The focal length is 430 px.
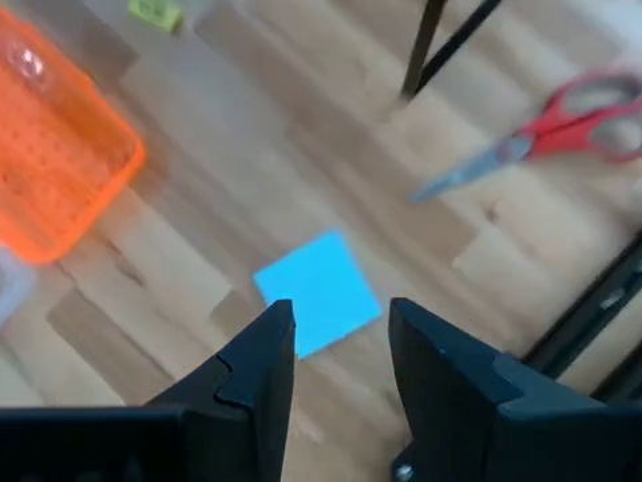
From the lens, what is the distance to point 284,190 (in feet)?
1.18

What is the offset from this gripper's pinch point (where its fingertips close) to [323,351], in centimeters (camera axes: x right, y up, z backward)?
(-0.6, -7.0, -24.3)

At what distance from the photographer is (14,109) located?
14.50 inches

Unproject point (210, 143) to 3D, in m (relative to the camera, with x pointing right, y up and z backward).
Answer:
(-0.093, 0.082, -0.362)

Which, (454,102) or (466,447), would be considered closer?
(466,447)

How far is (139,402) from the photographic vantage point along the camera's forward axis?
35.3 centimetres

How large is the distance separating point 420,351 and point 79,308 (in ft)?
1.17

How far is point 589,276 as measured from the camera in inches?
13.56

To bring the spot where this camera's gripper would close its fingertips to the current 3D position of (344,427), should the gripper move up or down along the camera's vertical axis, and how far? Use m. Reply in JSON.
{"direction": "down", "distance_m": 0.131}

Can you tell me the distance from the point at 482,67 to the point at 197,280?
0.961 ft

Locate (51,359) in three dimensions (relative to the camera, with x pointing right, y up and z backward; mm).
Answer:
(-229, -100, -358)

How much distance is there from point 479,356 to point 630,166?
1.192 feet

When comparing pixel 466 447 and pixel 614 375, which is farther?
pixel 614 375

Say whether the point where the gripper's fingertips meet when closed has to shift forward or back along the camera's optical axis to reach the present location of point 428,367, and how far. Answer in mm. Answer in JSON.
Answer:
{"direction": "back", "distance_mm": 30}

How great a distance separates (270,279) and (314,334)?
0.06m

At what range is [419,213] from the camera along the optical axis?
35.5cm

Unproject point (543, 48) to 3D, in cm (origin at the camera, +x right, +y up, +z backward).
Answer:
(18.1, 15.6, -35.7)

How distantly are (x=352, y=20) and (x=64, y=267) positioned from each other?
0.32 m

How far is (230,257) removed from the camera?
1.172ft

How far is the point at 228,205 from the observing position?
359 mm

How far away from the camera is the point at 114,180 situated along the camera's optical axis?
0.36 m

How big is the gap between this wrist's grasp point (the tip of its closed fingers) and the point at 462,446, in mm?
46

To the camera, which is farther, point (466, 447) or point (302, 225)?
point (302, 225)

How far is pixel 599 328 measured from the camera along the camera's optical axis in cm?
32.2

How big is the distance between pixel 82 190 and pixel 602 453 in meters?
0.40
